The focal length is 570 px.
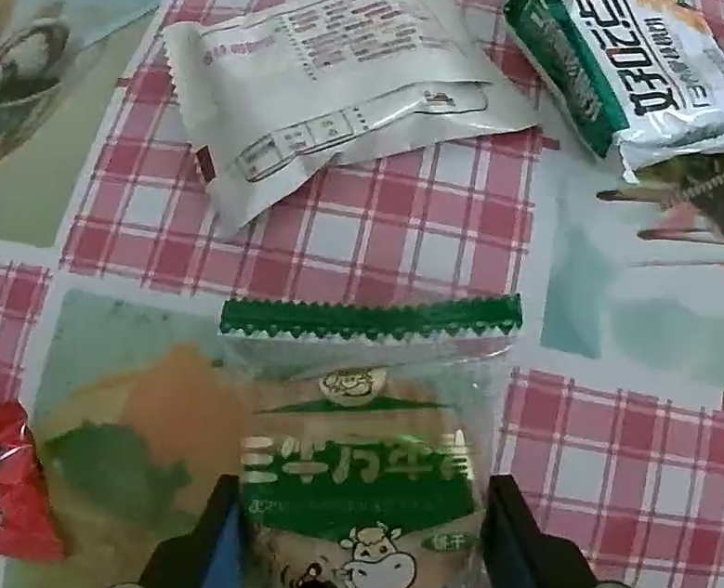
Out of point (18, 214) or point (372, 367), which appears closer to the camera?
point (372, 367)

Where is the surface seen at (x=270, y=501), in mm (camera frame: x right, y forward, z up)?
(-17, 102, -39)

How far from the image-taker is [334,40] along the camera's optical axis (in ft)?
0.453

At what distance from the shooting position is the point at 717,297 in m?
0.134

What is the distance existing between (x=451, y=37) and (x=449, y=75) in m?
0.019

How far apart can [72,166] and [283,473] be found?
112 millimetres

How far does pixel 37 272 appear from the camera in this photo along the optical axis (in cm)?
14.3

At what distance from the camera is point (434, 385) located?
0.113 meters

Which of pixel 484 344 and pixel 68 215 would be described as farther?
pixel 68 215

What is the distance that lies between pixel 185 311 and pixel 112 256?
0.027 metres

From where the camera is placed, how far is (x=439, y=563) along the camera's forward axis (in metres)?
0.098

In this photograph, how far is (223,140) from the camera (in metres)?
0.135

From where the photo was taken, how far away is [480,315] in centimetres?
11.8

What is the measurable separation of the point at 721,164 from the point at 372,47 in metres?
0.108

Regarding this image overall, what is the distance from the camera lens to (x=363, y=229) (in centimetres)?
14.2

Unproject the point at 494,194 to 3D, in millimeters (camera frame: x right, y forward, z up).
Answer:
(34, 143, 26)

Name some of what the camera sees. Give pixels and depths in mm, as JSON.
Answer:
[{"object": "biscuit pack", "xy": [359, 496], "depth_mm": 101}, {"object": "red candy", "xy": [6, 482], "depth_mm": 113}, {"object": "white pack", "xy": [335, 97], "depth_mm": 132}, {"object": "green pack", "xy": [628, 55], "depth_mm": 125}, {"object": "cloth", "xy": [642, 515], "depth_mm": 120}]
